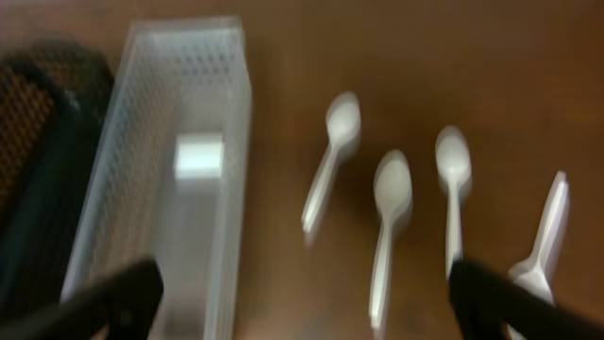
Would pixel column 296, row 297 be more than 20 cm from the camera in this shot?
yes
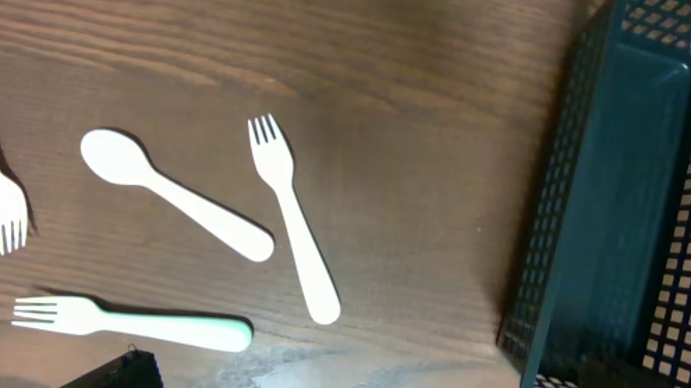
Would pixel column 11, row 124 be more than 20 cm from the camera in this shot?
yes
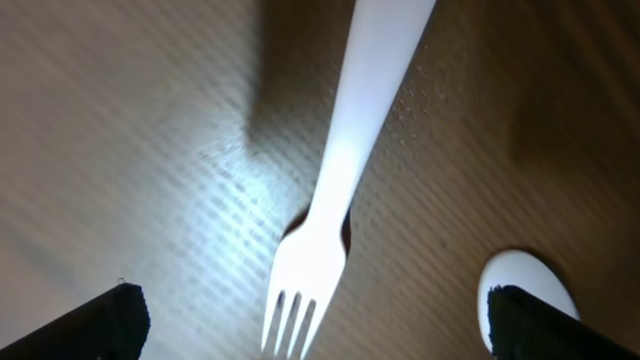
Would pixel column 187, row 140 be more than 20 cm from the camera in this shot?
no
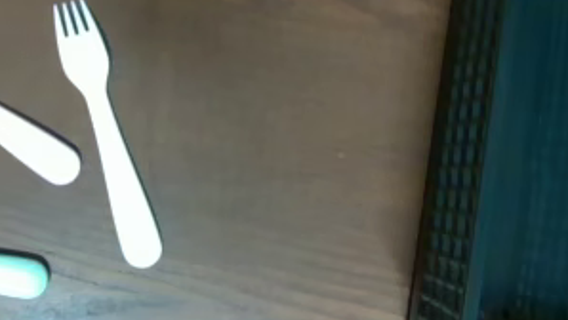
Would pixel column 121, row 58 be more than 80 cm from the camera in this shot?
no
